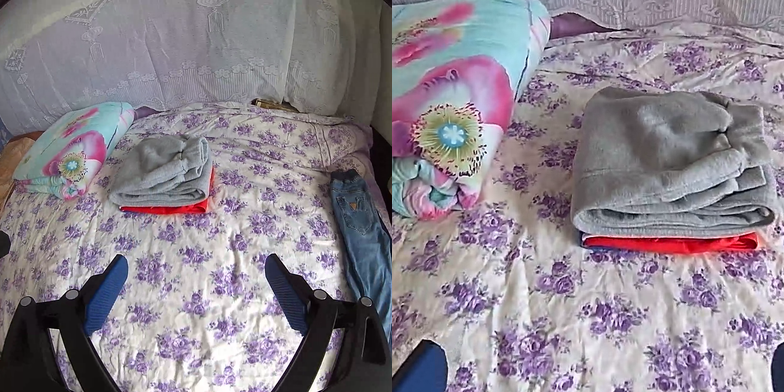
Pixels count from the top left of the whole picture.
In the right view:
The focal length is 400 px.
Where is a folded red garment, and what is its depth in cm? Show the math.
Location: (676, 245)
Opposite edges: (584, 246), (758, 243)
Span in pixels = √((758 - 584)² + (246 - 243)²) = 174 px
Actual span ≈ 21.3 cm
Depth = focal length × actual span / span in pixels = 400 × 21.3 / 174 = 49.0 cm
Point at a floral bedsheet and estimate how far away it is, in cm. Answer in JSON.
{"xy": [585, 347], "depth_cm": 39.2}
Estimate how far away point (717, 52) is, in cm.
60.7
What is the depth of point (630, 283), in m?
0.44
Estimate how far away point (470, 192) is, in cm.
44.7
